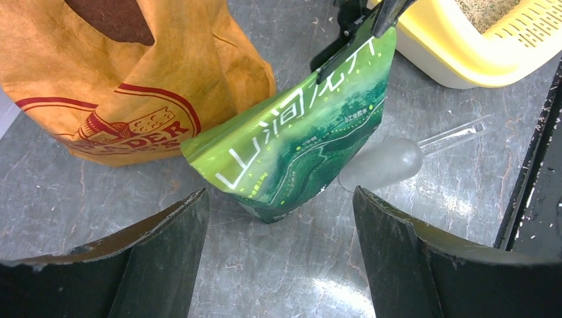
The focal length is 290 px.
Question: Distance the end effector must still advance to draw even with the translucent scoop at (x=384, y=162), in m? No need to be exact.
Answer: Estimated 0.17m.

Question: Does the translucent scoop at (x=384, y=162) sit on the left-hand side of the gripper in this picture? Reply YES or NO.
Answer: NO

